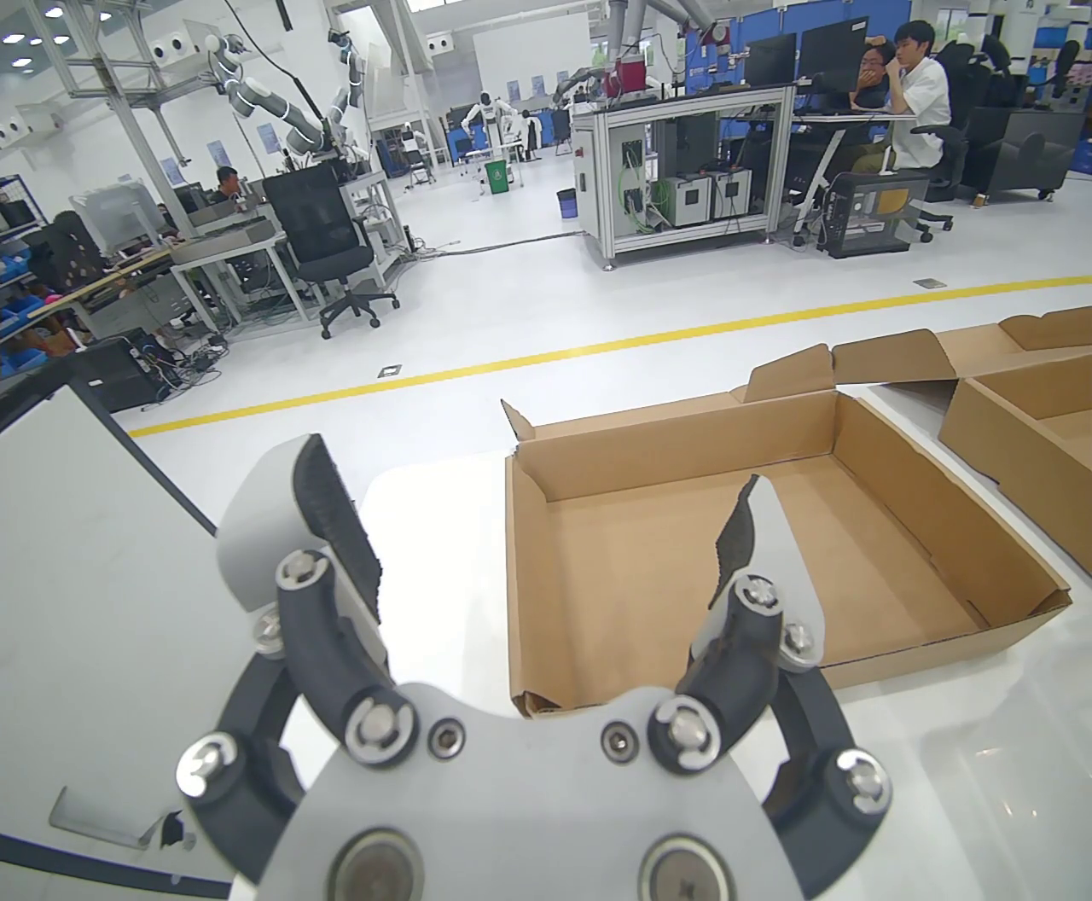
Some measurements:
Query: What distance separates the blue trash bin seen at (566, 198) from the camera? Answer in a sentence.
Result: It's 396.3 cm away.
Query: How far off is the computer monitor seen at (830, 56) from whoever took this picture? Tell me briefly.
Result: Estimated at 215.3 cm.
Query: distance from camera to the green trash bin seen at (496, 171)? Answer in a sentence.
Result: The depth is 546.8 cm.
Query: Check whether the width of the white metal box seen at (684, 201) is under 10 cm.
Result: nope
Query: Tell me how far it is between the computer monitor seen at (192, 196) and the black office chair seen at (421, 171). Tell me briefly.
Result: About 352.7 cm apart.
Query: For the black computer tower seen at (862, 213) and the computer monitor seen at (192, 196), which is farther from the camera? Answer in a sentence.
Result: It's the computer monitor.
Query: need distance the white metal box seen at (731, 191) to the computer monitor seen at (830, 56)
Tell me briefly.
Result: Best guess: 88.4 cm.
